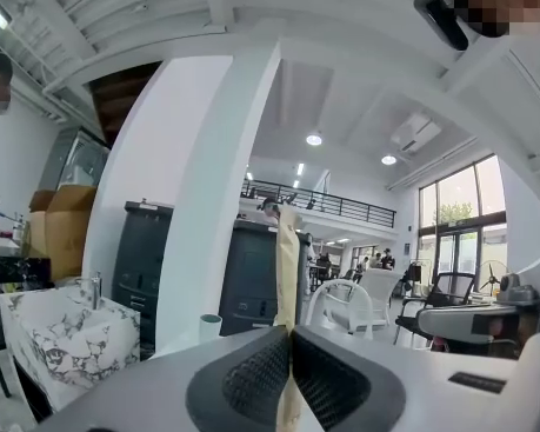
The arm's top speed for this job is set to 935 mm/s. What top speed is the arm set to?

935 mm/s

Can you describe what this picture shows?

A gripper holds a long, thin beige item upright in a bright room with a marble-patterned sink, dark cabinets, chairs and a few people in the background.

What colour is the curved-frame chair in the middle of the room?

White

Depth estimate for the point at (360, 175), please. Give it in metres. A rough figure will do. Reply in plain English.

It's roughly 6.6 meters from the lens.

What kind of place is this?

It is a large indoor workspace with a high white ceiling, tall windows and an upper level with a railing.

